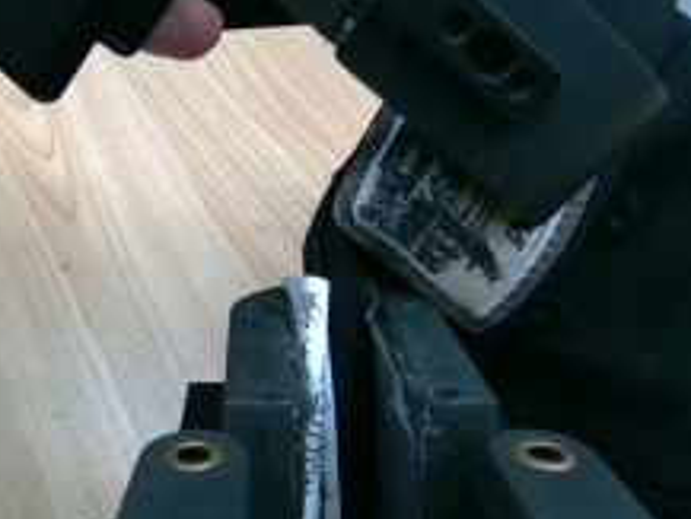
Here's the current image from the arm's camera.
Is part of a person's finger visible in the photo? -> Yes, a fingertip is visible near the top left.
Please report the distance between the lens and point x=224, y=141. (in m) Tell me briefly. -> Roughly 0.322 m.
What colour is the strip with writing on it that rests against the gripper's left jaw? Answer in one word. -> White
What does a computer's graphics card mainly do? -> It mainly produces the images that are shown on the screen.
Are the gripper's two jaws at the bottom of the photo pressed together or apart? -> The two jaws are apart, with a gap between them.
